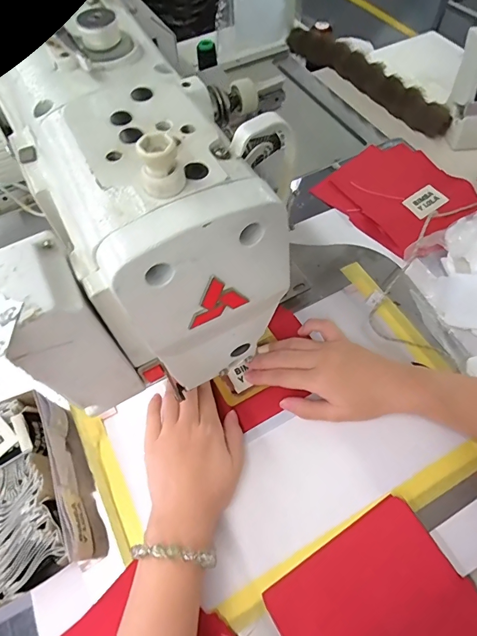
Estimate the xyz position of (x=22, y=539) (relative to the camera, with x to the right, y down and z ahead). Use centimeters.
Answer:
(-17.4, 17.7, 31.5)

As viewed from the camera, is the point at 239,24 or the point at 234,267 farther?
the point at 239,24

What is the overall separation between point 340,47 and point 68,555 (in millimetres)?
809

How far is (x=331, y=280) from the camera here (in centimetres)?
46.8

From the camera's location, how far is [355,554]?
0.334m

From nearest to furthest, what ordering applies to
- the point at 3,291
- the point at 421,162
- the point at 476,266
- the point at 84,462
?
the point at 3,291, the point at 84,462, the point at 476,266, the point at 421,162

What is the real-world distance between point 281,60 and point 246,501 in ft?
2.415

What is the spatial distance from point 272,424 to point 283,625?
156 millimetres

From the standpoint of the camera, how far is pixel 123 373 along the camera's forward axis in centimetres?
24.5

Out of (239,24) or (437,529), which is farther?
(239,24)

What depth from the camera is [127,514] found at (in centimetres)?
35.1

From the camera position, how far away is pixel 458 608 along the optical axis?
309 mm

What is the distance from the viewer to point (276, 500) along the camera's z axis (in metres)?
0.357

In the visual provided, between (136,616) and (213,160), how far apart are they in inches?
11.95

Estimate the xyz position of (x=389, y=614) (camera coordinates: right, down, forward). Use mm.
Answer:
(119, 234, 310)

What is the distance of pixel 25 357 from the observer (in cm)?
18.7

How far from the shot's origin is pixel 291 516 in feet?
1.151

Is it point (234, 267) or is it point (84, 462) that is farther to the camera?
point (84, 462)

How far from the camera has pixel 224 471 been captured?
13.50 inches

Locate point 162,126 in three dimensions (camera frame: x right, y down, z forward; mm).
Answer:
(-41, -102, 209)

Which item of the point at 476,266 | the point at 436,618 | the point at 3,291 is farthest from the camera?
the point at 476,266

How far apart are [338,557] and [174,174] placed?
1.086 feet

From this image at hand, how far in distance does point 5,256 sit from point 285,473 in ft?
0.972
